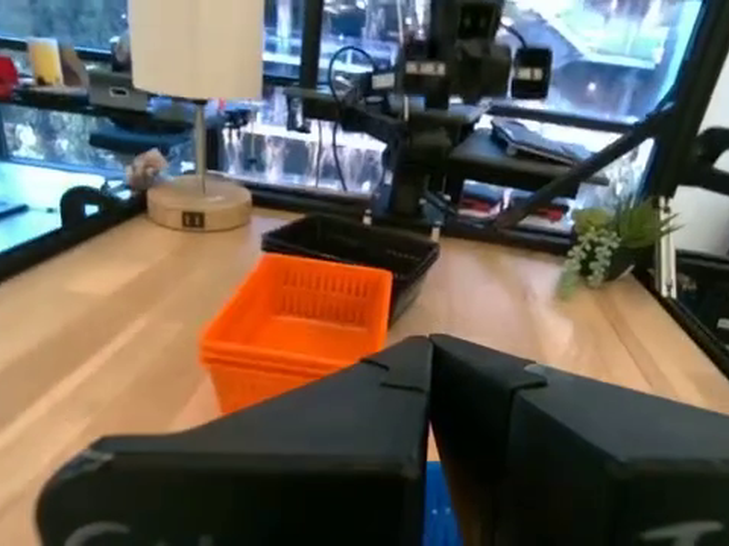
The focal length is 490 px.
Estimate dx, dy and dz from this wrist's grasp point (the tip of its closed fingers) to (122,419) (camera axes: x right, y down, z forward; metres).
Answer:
(-0.185, 0.083, 0.242)

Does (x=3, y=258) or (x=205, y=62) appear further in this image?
(x=205, y=62)

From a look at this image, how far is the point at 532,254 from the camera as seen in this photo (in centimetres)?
75.8

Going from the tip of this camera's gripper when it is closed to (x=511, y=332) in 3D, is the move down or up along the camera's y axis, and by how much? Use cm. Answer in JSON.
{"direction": "down", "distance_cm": 4.4}

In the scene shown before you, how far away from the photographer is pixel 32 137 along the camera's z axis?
11.229 feet

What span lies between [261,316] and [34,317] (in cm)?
20.9

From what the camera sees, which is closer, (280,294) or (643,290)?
(280,294)

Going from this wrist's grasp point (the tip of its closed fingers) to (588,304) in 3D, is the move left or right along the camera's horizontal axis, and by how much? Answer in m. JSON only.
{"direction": "right", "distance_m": 0.270}

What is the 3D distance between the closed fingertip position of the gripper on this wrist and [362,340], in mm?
343

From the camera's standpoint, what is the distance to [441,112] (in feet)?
2.013

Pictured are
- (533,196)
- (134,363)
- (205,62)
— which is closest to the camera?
(134,363)

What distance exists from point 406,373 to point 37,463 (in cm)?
33.1

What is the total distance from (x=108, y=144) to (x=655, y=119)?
117.07 inches

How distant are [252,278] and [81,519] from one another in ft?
1.231

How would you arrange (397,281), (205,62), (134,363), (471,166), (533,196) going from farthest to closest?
(471,166), (533,196), (205,62), (397,281), (134,363)

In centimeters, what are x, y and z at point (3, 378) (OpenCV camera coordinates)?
(-26.9, 7.9, 37.2)

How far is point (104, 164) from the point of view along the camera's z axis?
3425mm

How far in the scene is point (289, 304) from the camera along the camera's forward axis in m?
0.456

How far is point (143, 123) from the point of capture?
204.3cm

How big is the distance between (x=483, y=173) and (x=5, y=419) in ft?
3.193

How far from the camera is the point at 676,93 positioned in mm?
658

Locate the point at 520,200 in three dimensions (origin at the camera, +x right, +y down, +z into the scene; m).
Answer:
(0.251, -0.116, 0.785)

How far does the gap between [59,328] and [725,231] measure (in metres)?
2.388

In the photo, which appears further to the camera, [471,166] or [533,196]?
[471,166]

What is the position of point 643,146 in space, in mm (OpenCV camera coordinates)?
(419, -190, 721)

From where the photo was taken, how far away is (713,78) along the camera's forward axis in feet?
2.093

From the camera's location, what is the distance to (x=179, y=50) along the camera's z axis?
591 millimetres
